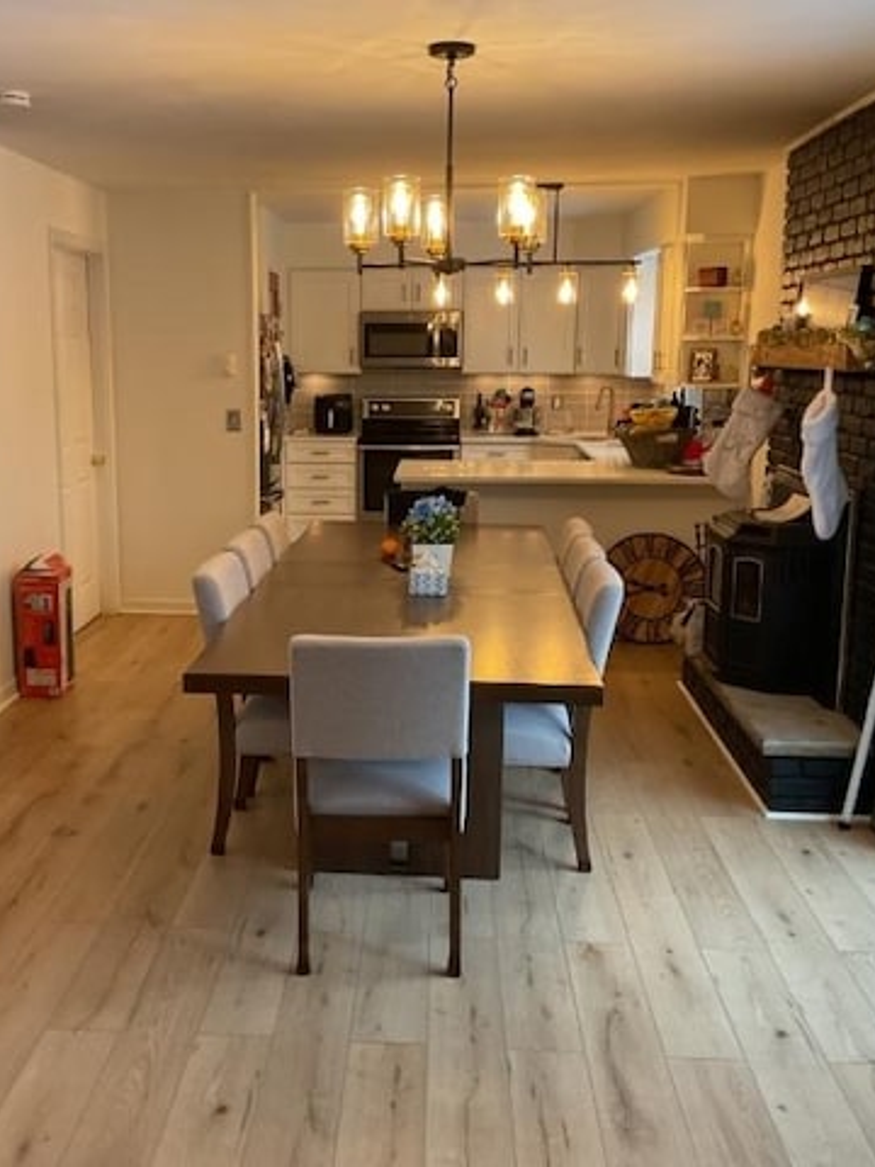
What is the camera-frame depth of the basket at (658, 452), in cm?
623.8
